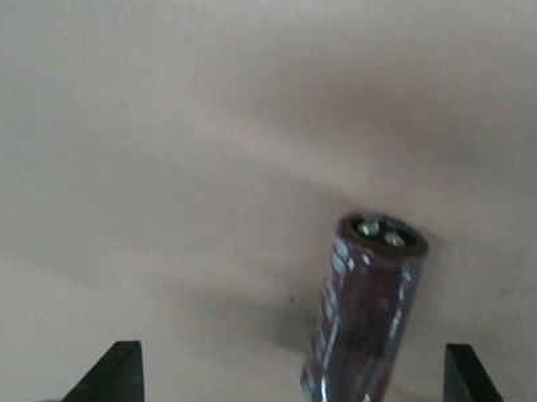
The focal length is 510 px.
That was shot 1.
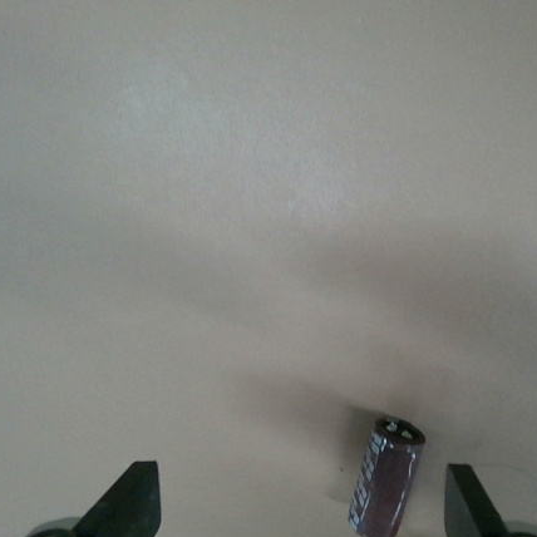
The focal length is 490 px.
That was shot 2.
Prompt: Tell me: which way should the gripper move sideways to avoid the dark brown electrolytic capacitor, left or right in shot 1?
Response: left

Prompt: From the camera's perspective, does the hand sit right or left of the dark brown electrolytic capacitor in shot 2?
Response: left

